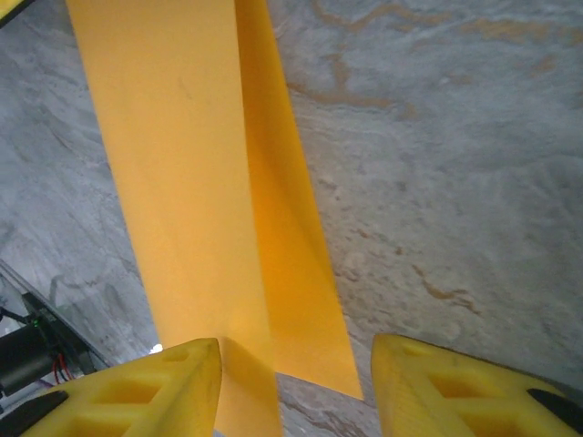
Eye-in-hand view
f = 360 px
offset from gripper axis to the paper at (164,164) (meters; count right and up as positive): (-0.050, +0.033)
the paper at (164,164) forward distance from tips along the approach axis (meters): 0.063
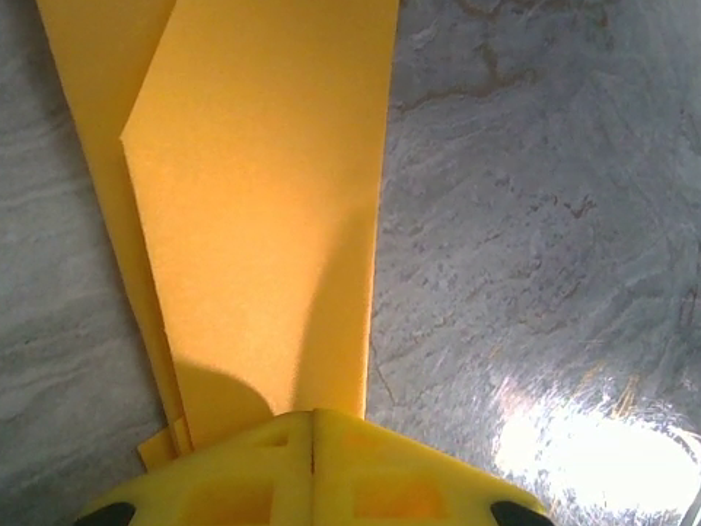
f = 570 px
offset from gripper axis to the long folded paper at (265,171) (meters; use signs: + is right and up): (-0.006, +0.043)
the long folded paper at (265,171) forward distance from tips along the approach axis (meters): 0.010
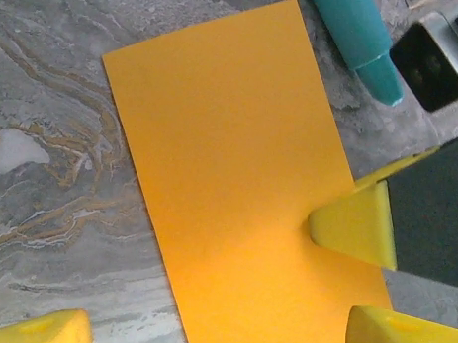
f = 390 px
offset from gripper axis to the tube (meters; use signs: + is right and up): (+0.084, +0.062)
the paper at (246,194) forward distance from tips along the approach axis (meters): 0.094
